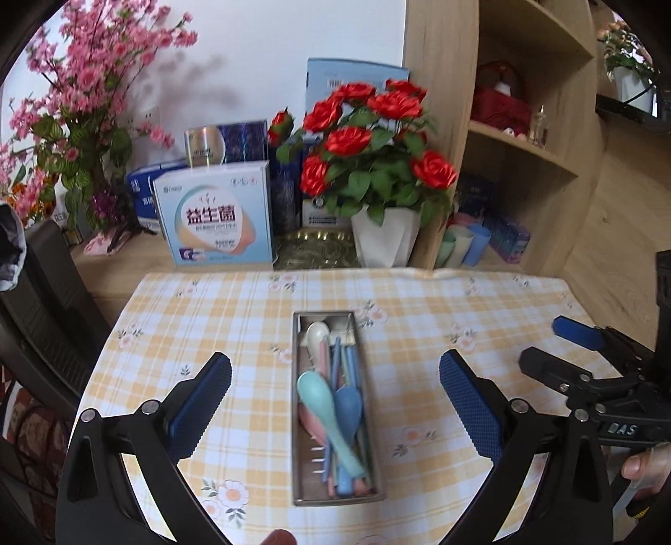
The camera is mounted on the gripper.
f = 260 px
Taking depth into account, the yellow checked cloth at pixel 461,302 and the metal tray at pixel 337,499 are 0.45 m apart.
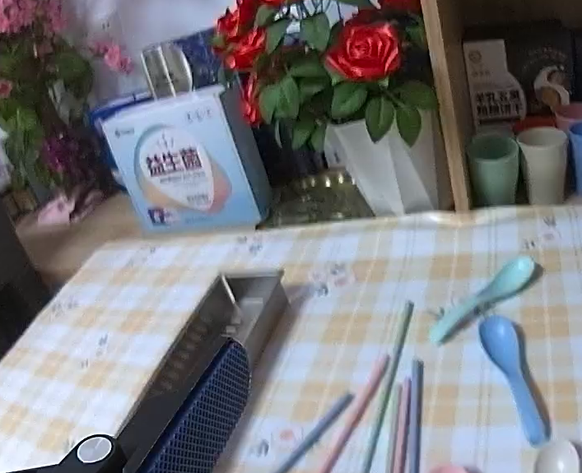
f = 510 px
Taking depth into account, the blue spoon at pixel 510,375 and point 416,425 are 0.09 m apart.
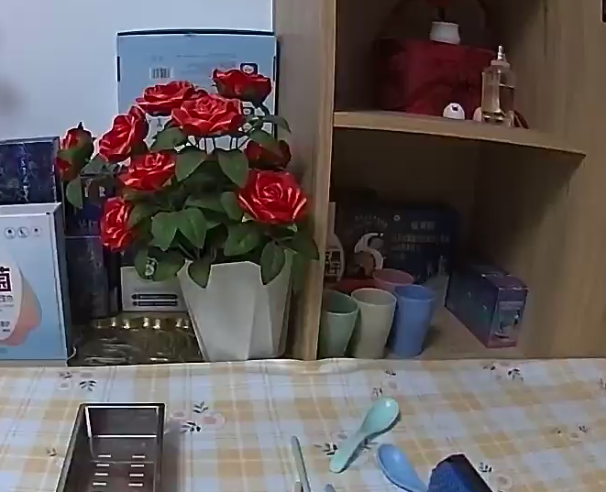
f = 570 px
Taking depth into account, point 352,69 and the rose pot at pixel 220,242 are 0.51 m apart.
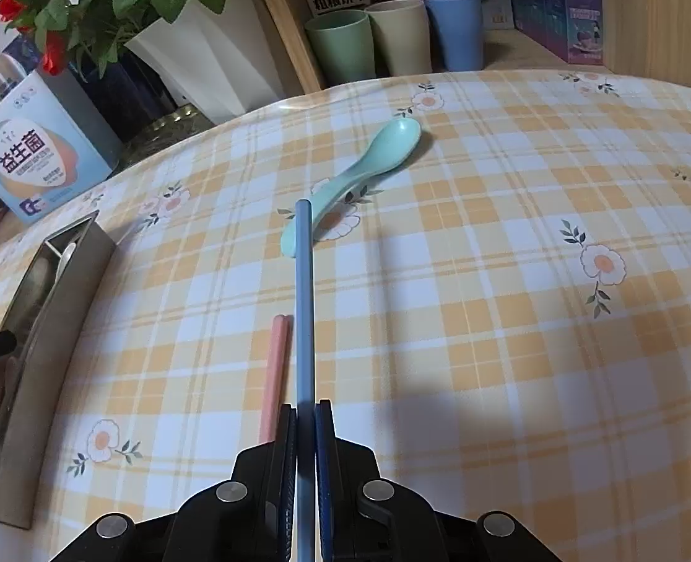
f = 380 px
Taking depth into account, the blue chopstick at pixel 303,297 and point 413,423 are 0.07 m apart.
